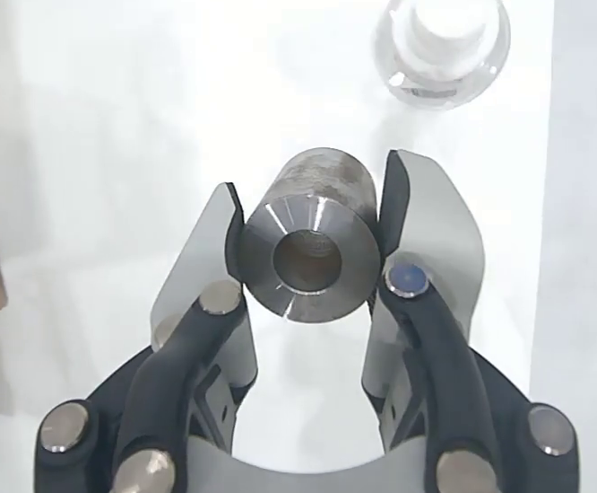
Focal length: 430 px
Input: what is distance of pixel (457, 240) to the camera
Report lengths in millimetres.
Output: 93 mm.
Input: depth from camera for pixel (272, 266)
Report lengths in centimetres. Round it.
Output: 11 cm.
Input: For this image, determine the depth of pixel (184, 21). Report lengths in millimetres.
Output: 229 mm.
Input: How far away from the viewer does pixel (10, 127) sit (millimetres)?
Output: 283 mm.
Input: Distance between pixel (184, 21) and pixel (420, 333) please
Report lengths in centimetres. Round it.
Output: 22 cm.
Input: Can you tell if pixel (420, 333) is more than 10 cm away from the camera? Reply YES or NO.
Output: NO.
